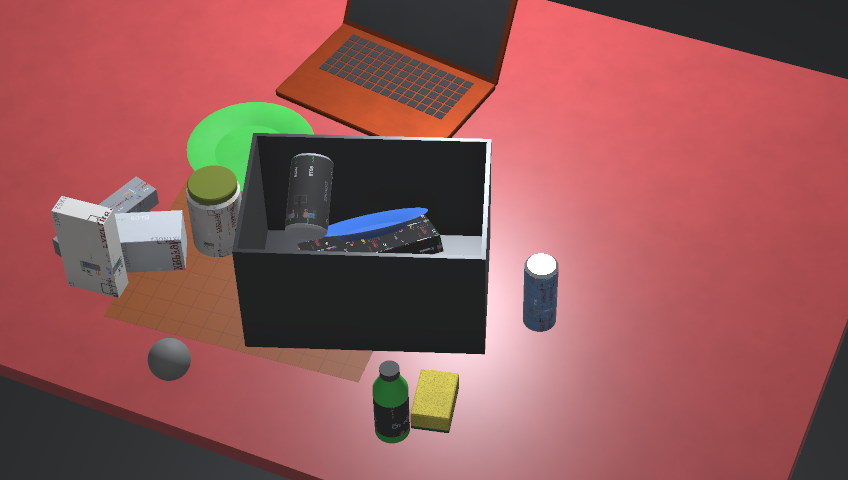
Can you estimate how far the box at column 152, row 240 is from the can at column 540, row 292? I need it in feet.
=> 2.1
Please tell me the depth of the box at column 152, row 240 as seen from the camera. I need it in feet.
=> 9.8
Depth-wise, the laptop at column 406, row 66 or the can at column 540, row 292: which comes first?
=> can
